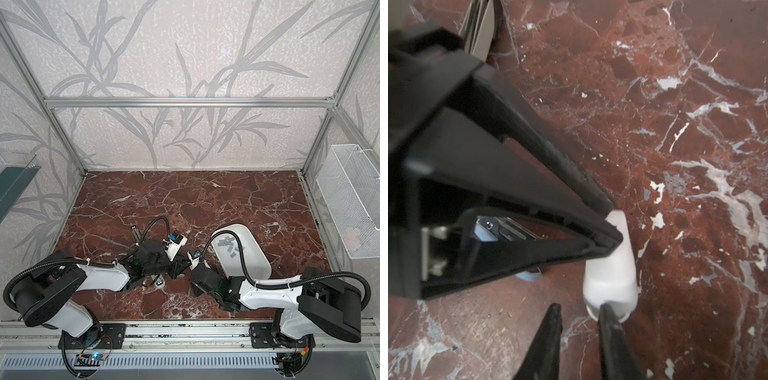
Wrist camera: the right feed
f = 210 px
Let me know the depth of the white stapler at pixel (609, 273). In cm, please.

10cm

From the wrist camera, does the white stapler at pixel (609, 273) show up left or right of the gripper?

Right

